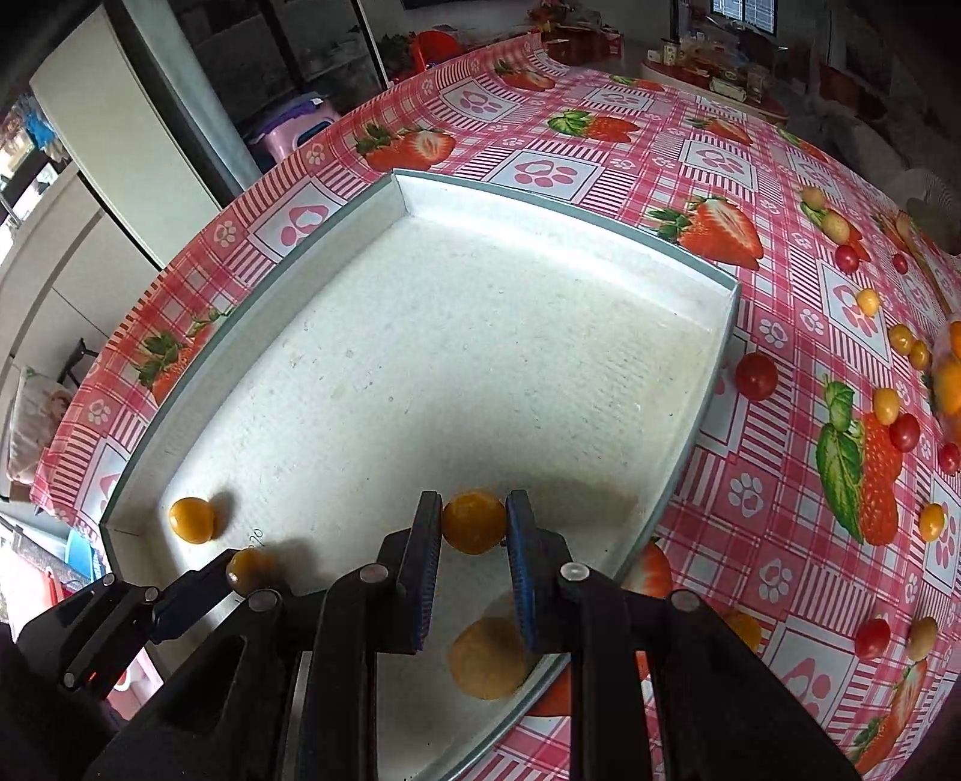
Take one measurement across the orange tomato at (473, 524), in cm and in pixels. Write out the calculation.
True size ≈ 2.1 cm
Edge pixels: (471, 491), (476, 554)
Size in the image = √((476 - 471)² + (554 - 491)²) = 63 px
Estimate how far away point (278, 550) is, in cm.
13.5
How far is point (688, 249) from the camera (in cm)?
17.3
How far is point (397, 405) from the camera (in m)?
0.16
